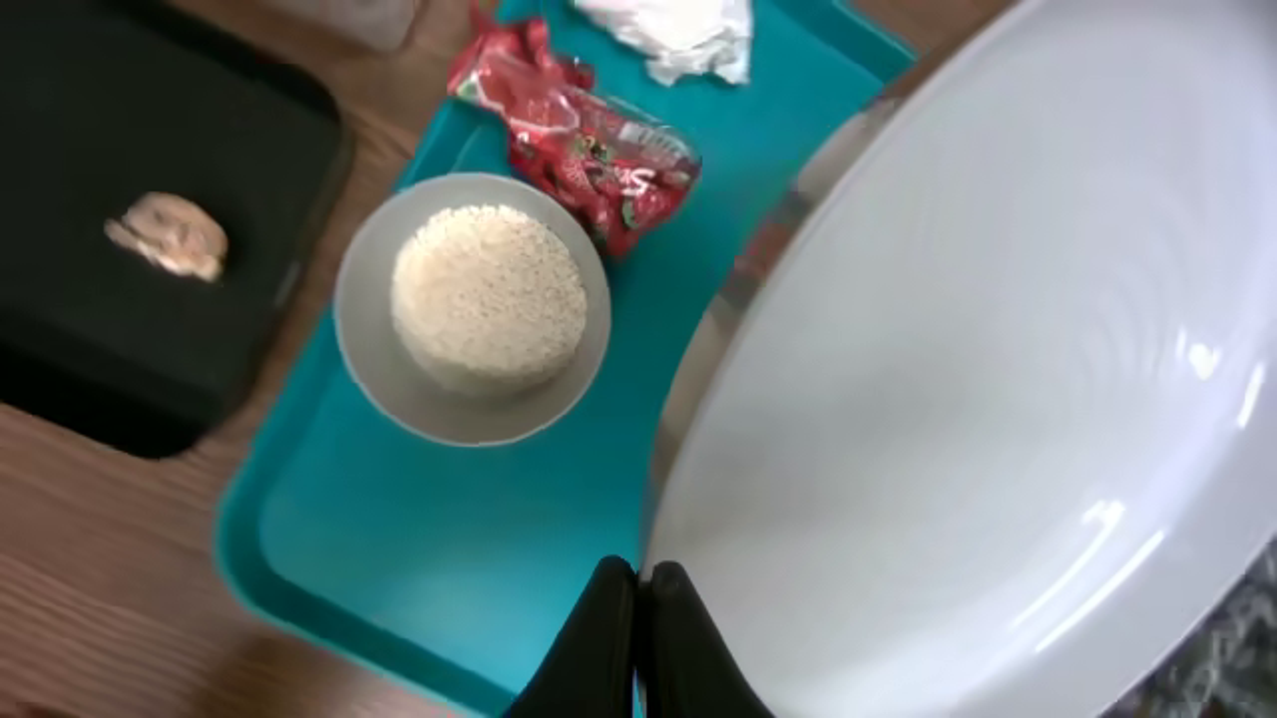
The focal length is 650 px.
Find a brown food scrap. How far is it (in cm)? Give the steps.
Location: (172, 236)
Endpoints: (128, 211), (225, 259)
Span in the image = √((225 − 128)² + (259 − 211)²) = 108 px
Physical span ≈ 4.8 cm
Distance from the camera = focal length × physical span / span in the image = 650 × 4.8 / 108 = 28.9 cm
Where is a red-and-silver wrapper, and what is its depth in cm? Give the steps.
Location: (579, 146)
Endpoints: (474, 43), (668, 218)
Span in the image = √((668 − 474)² + (218 − 43)²) = 261 px
Physical span ≈ 11.5 cm
Distance from the camera = focal length × physical span / span in the image = 650 × 11.5 / 261 = 28.6 cm
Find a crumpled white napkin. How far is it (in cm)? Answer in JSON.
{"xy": [669, 30], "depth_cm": 30.2}
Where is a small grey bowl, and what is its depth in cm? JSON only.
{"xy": [473, 306], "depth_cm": 31.8}
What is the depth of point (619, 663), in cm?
6.5
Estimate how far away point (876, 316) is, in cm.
10.9
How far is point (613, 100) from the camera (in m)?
0.322
